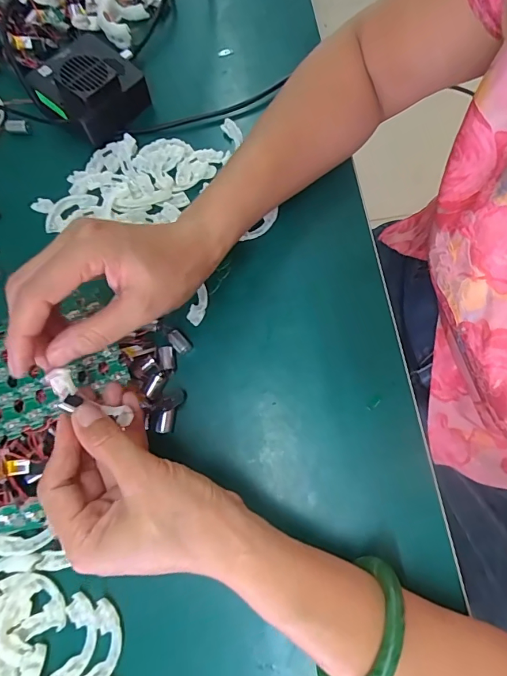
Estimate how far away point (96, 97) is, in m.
0.361
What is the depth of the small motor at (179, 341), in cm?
34.7
